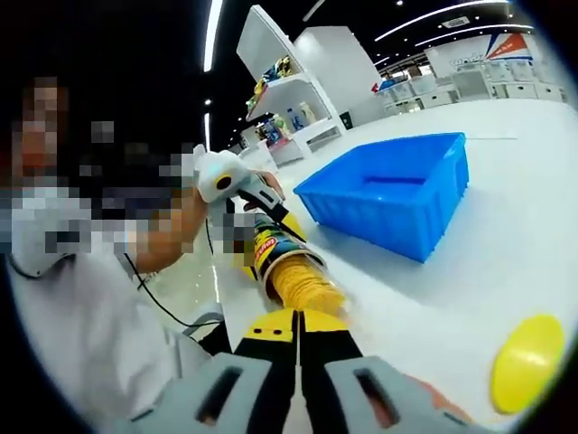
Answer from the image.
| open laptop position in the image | Not visible. |
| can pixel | 271,251 |
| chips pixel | 305,286 |
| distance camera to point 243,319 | 0.22 metres. |
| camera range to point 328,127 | 1.14 metres. |
